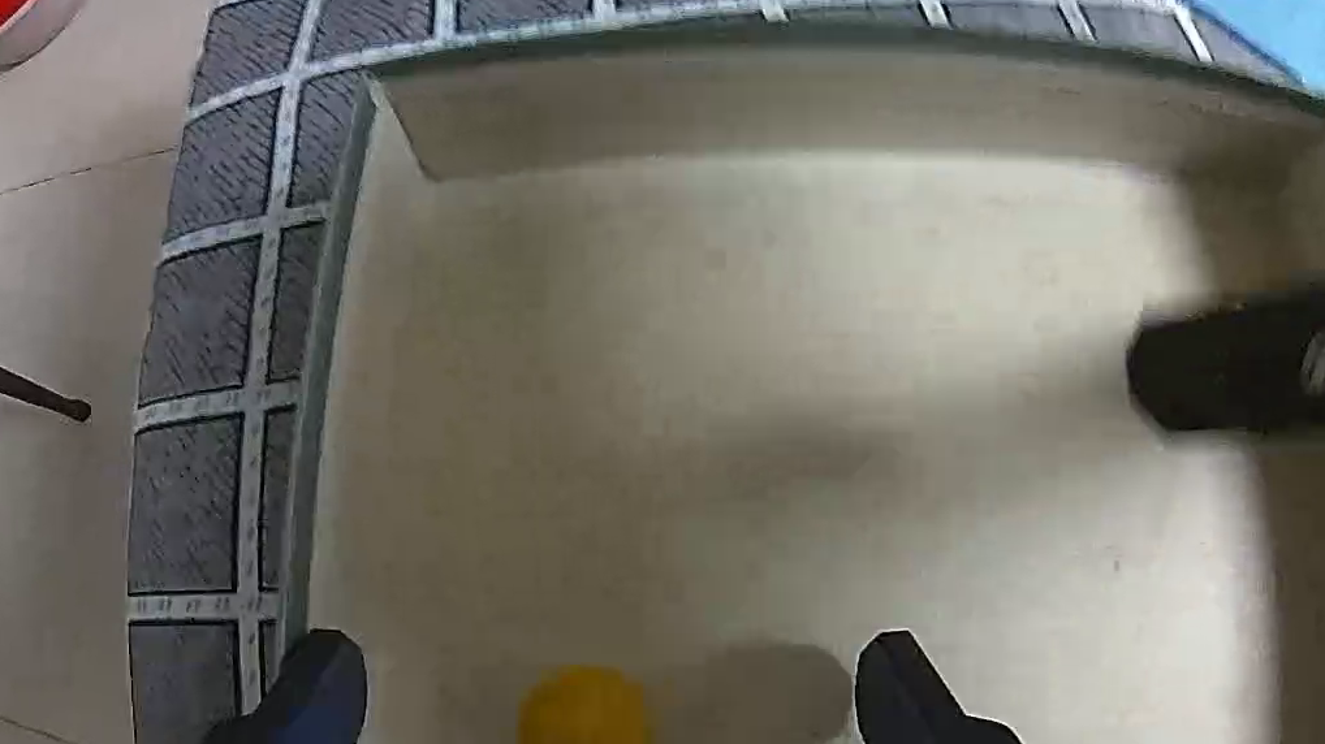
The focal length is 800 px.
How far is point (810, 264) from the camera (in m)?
0.147
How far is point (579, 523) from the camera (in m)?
0.139
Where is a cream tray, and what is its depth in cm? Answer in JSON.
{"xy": [863, 102], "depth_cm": 13.9}
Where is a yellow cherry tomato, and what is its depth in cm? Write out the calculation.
Position in the image: (583, 726)
Opposite edges: (517, 727), (655, 727)
Apparent size = 655 - 517 = 138 px
True size ~ 2.1 cm
Depth = focal length * true size / apparent size = 800 * 2.1 / 138 = 12.2 cm
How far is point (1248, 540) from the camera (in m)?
0.119
